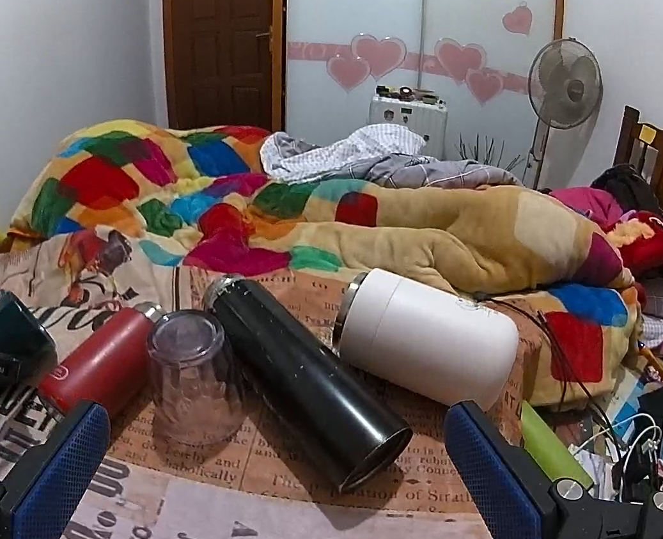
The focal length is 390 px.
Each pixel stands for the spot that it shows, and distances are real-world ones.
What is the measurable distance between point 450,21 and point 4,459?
7.507 feet

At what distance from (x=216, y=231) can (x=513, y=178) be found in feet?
2.158

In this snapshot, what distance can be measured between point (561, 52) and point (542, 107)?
0.934 ft

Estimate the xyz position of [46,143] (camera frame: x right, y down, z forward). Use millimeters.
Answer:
(-1308, -628, 1439)

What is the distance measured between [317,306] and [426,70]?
1.818 meters

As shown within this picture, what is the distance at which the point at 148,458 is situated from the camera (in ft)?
0.804

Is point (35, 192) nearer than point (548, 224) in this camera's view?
No

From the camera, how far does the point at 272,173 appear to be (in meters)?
0.977

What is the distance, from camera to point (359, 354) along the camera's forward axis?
11.83 inches

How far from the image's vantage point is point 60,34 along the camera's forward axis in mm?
1350

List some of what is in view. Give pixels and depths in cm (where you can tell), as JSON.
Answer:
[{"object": "white flask", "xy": [421, 345], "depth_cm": 27.9}, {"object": "upturned clear glass", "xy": [191, 377]}, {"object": "black flask", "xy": [306, 377], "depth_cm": 25.3}]

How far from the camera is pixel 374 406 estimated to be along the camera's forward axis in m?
0.237

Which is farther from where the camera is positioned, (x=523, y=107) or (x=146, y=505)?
(x=523, y=107)

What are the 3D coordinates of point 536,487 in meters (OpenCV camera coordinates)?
(0.050, 0.049, 0.073)

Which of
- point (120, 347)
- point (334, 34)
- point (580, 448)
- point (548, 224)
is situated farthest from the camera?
point (334, 34)

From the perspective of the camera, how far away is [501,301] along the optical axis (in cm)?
59.1

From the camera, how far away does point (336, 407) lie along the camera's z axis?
23.5 centimetres

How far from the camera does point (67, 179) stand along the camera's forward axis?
674 millimetres
